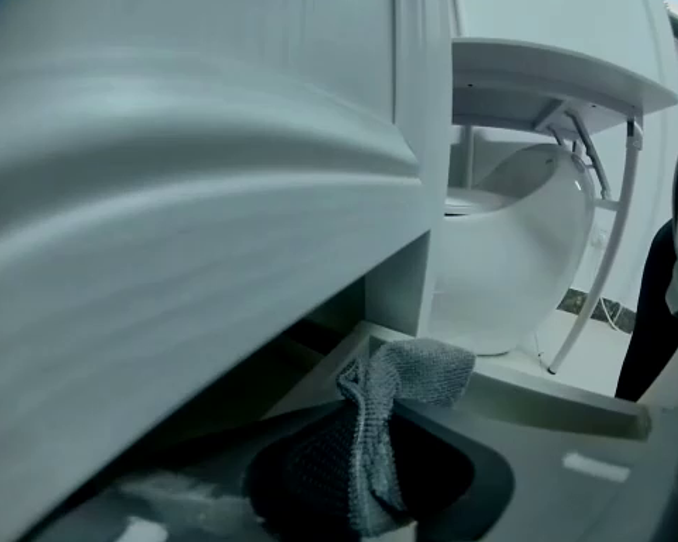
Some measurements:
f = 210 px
<question>I want to know how far the spot at (402, 268) is from the camera. I need it in m.</question>
<answer>0.143</answer>
<question>Given 0.6m, is the spot at (470, 237) nearer the camera than that? Write 1 for yes and 0 for no.</question>
<answer>1</answer>
<question>Depth reading at the spot at (377, 254), in m?</question>
<answer>0.069</answer>
